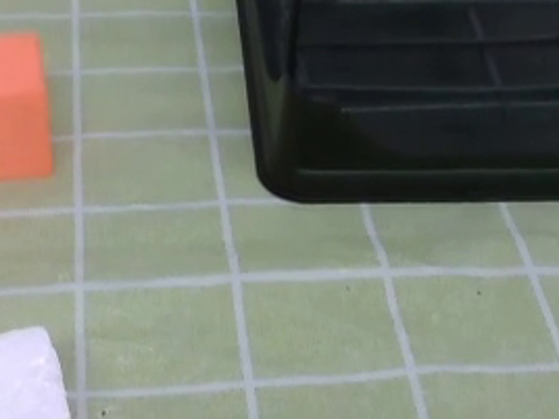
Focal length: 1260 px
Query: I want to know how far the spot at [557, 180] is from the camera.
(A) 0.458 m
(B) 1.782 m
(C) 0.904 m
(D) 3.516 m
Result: A
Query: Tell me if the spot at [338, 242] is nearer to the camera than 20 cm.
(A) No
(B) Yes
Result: A
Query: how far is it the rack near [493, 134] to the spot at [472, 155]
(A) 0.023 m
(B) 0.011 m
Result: B
